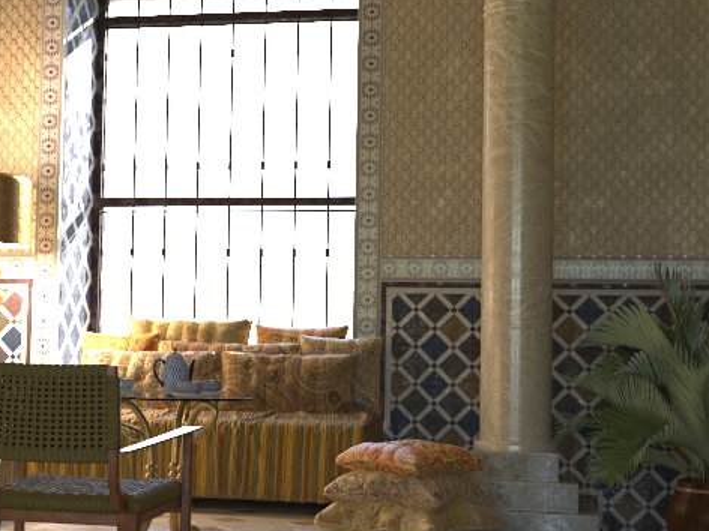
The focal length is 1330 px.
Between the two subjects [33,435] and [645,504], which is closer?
[33,435]

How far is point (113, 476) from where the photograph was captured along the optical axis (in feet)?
18.1

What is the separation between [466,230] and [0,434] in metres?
6.79

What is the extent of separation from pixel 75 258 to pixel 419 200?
11.3 ft

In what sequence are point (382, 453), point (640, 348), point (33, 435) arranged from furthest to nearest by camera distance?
point (640, 348) → point (382, 453) → point (33, 435)

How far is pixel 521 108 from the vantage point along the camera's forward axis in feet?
35.7

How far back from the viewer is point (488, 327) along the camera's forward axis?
35.7 feet

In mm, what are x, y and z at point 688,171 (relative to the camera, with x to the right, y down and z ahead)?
(2833, -797, 11585)

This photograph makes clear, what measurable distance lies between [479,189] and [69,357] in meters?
4.23

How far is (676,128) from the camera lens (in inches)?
458

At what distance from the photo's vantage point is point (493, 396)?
35.5 feet

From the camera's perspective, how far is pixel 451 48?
11948 mm

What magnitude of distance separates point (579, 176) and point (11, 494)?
7126 mm

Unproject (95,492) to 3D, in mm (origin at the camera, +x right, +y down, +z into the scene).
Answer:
(-1130, 994, 5728)

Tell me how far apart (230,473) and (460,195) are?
324 centimetres

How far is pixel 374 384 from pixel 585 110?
3.01m

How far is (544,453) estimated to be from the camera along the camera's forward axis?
10.6 metres

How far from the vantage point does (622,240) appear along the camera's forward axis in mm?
11619

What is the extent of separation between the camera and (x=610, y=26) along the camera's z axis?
11764 mm

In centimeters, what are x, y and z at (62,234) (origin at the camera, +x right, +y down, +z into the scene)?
(-277, -29, 1245)

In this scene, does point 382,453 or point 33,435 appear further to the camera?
point 382,453

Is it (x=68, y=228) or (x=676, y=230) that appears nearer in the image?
(x=676, y=230)

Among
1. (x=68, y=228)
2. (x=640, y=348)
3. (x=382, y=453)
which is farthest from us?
(x=68, y=228)
